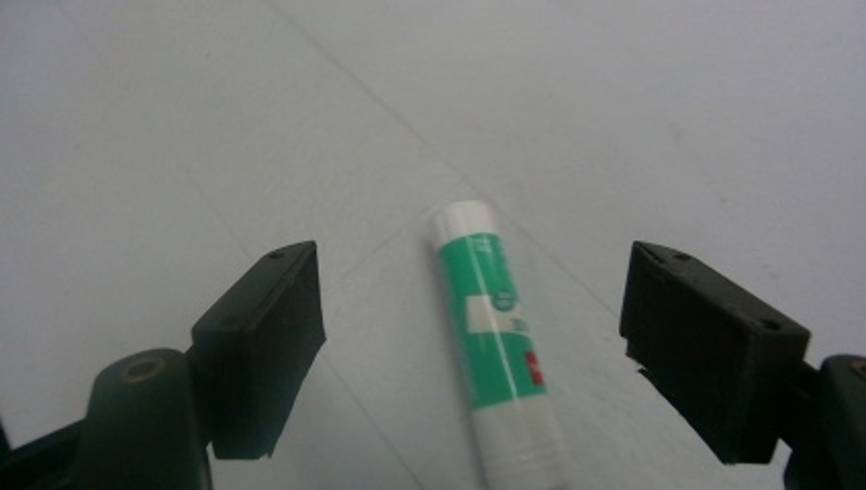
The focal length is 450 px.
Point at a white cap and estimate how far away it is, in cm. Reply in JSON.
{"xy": [464, 219], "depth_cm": 16.0}
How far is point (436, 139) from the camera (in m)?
0.205
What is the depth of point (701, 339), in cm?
7.6
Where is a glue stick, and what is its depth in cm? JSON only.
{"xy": [517, 435], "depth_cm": 13.2}
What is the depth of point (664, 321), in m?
0.085
